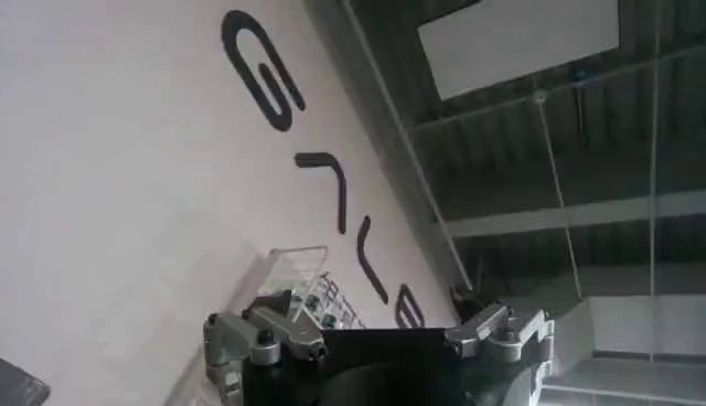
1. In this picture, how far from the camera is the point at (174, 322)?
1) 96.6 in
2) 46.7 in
2
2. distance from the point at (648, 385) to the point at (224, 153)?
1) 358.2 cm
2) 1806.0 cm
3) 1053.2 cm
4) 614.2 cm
1
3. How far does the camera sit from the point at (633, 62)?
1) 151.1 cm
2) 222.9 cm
2
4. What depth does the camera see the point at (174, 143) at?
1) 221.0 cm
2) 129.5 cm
2
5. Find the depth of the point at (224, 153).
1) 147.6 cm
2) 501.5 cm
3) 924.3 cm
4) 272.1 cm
1
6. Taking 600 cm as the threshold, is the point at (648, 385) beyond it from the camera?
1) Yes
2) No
2
